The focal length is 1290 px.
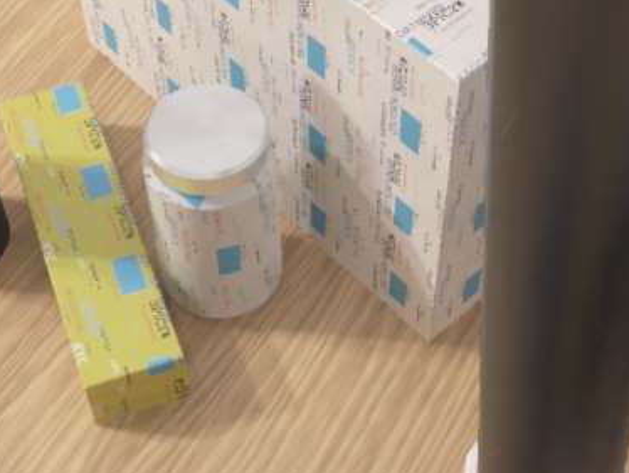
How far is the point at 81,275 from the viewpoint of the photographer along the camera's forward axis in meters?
0.62

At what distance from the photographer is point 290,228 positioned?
0.69 meters

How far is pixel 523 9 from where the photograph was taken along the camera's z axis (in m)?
0.24

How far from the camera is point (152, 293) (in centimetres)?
61.8

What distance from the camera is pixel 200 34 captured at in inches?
25.37

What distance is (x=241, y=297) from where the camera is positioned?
2.080 feet
